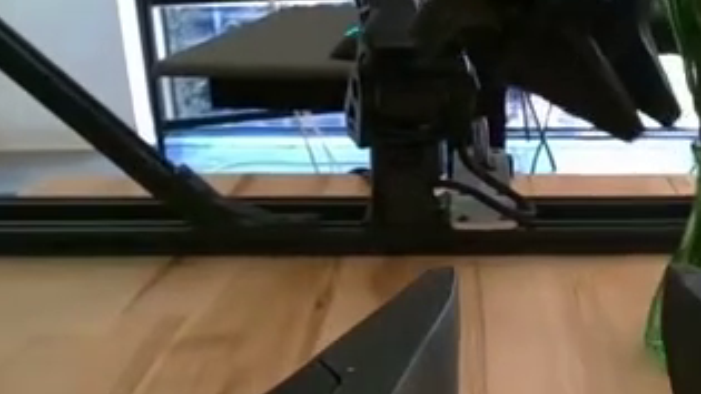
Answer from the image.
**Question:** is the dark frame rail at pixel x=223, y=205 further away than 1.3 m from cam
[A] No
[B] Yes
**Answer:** [A]

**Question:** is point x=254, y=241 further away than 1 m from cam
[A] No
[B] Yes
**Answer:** [A]

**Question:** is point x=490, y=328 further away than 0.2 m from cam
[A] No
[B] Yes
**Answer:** [B]

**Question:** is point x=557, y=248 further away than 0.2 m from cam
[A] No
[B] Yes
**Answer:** [B]

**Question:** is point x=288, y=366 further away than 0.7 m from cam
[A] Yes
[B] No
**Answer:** [B]

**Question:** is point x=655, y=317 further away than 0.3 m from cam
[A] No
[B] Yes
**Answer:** [B]

